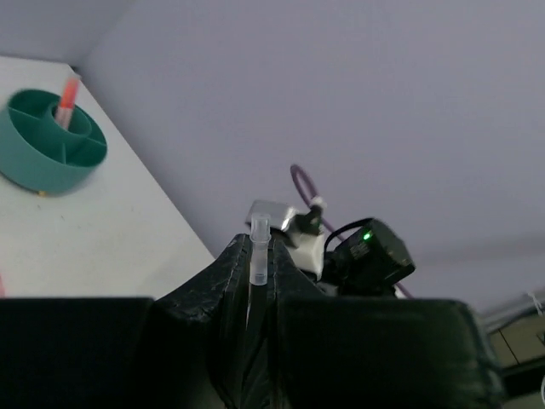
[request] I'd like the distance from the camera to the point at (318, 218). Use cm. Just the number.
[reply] 27.4
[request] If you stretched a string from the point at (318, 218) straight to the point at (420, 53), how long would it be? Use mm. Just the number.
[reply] 509
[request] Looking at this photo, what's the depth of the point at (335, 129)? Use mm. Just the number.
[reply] 699
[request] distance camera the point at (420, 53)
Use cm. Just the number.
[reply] 61.5
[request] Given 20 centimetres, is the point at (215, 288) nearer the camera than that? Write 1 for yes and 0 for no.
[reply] 1
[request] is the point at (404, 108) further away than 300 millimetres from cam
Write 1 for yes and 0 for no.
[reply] 1
